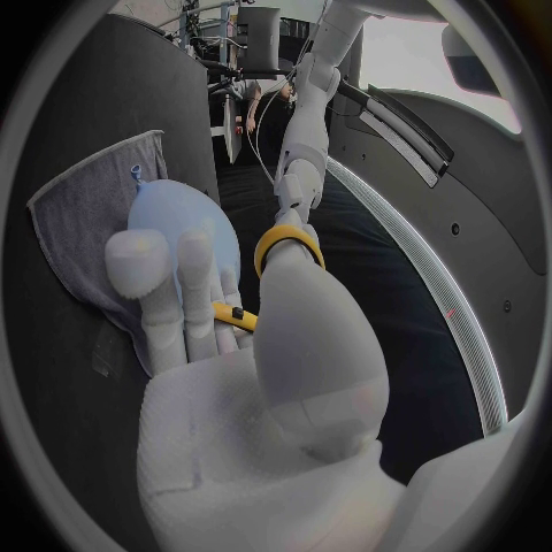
Question: How far away from the viewer does pixel column 407, row 282 sit?
1: 67.2cm
2: 158.7cm
3: 43.7cm
4: 103.3cm
Answer: 4

Question: In terms of distance from the camera, does pixel column 167, row 190 exceed pixel column 254, row 305?
1: No
2: Yes
Answer: 1

Question: Between pixel column 334, row 247 and pixel column 244, row 193, what's closest to the camera?
1: pixel column 244, row 193
2: pixel column 334, row 247
Answer: 2

Question: Is pixel column 276, row 101 nearer the camera than pixel column 191, row 177, or is it the reverse?
1: pixel column 276, row 101
2: pixel column 191, row 177
Answer: 2

